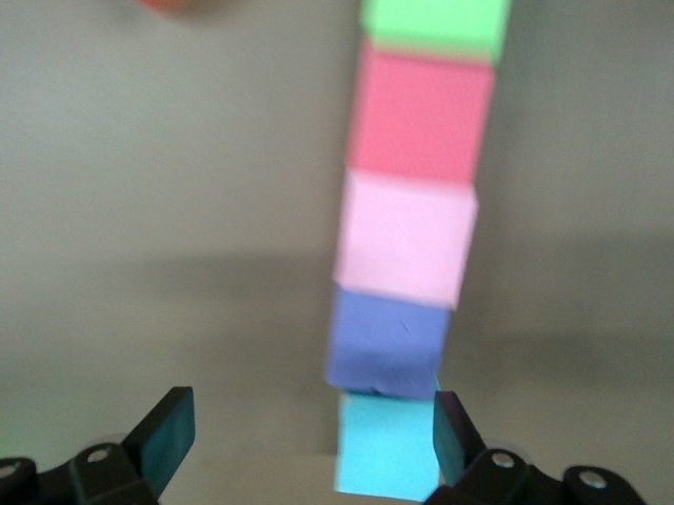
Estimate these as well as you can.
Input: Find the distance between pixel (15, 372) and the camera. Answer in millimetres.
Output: 326 millimetres
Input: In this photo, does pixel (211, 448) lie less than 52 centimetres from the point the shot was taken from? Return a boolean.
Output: True
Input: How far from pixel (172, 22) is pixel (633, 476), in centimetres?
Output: 43.9 centimetres
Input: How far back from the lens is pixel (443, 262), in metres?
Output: 0.187 metres
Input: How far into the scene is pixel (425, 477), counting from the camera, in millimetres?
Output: 231 millimetres
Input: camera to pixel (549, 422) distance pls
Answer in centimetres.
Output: 28.7 centimetres
